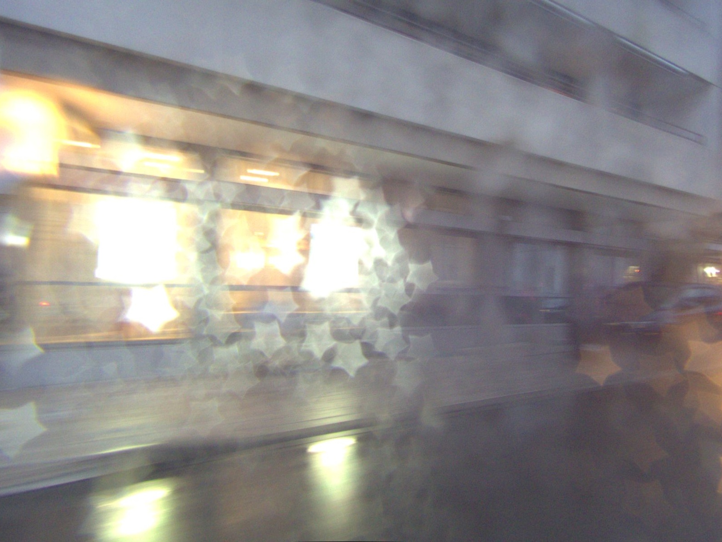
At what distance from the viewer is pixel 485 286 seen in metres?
10.3

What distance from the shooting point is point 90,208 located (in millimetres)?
6491

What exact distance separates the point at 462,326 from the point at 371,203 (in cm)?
359

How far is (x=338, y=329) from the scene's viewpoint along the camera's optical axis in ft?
27.2

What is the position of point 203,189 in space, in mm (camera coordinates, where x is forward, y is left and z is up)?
(7024, 2507, 1243)

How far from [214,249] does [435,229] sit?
4735mm

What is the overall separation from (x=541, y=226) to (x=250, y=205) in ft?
23.8

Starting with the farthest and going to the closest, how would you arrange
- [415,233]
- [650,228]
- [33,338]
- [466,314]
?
[650,228], [466,314], [415,233], [33,338]

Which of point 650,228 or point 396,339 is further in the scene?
point 650,228

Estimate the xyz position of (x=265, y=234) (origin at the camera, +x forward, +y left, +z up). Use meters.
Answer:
(8.07, 1.75, 0.64)

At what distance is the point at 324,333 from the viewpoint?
8066 millimetres

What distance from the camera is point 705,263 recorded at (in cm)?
1623

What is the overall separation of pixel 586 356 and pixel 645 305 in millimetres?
1366

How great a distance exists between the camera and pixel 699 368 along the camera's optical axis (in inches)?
323

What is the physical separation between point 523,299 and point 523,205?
234cm

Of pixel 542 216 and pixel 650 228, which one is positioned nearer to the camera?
pixel 542 216

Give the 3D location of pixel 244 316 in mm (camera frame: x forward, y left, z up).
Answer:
(7782, 2059, -779)

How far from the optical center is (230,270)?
25.3 ft

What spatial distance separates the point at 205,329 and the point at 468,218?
5.94m

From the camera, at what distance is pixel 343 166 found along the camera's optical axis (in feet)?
27.9

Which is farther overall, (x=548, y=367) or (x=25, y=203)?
(x=548, y=367)

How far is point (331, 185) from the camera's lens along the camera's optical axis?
8.71m

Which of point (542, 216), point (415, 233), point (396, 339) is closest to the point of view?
point (396, 339)
